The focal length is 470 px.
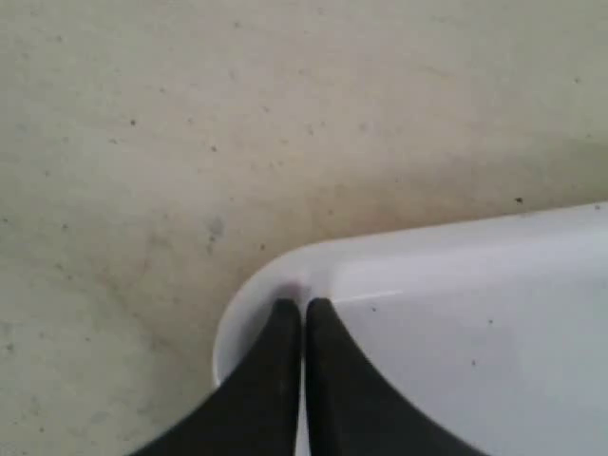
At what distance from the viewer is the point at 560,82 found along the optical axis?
128 mm

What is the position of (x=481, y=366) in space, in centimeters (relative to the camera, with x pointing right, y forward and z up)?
(4.7, 12.5, -4.2)

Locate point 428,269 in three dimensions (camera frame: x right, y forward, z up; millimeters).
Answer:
(33, 122, -16)

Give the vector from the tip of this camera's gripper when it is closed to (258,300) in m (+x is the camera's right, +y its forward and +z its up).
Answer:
(-0.011, 0.003, 0.007)

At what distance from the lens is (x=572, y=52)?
12.8 centimetres

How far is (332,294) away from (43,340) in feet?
0.276

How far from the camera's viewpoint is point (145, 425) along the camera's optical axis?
0.135 m

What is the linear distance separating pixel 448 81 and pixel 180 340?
105 millimetres

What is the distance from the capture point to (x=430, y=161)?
0.130m

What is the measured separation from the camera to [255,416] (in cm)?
6.9

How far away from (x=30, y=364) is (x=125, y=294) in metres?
0.034

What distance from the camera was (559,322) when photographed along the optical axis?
12.4 centimetres

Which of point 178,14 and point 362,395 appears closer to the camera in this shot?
point 362,395

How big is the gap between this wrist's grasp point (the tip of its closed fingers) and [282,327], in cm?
2.2

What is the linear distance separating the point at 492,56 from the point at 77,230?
0.125m

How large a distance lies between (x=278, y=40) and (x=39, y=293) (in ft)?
0.324

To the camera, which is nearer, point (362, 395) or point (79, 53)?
point (362, 395)

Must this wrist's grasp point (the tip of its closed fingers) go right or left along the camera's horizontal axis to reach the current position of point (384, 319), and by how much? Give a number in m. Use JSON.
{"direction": "right", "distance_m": 0.022}

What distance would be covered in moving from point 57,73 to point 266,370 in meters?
0.105

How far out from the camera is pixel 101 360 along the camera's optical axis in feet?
0.443

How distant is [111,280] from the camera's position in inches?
5.29

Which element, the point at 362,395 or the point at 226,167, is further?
the point at 226,167

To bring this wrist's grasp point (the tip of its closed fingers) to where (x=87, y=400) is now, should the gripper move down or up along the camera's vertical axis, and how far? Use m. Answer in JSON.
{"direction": "down", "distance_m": 0.023}

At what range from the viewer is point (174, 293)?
0.134 meters

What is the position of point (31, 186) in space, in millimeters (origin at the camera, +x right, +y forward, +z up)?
(-77, 134, 6)
